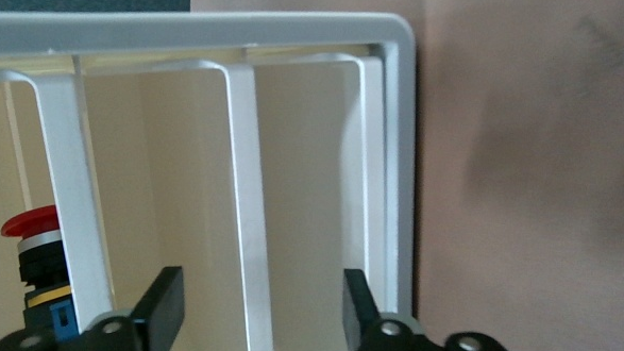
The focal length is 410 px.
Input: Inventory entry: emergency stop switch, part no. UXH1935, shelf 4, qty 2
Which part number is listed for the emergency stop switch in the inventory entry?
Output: UXH1935
Input: Work out how much the end effector should move sideways and vertically to point at the red-capped button at column 31, row 237.
Output: 106 mm left and 18 mm up, then it's aligned.
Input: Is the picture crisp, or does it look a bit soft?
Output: It looks a bit soft and grainy, with little fine detail.
Input: What lateral offset separates the point at column 309, row 195 from the gripper's fingertips?
Output: 23 mm right, approximately.
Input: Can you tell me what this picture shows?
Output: A pale container or frame with white dividers stands on a pinkish-brown surface, with a red mushroom-shaped button at the left and black gripper fingers at the bottom.
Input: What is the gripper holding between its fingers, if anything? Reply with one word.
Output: Nothing
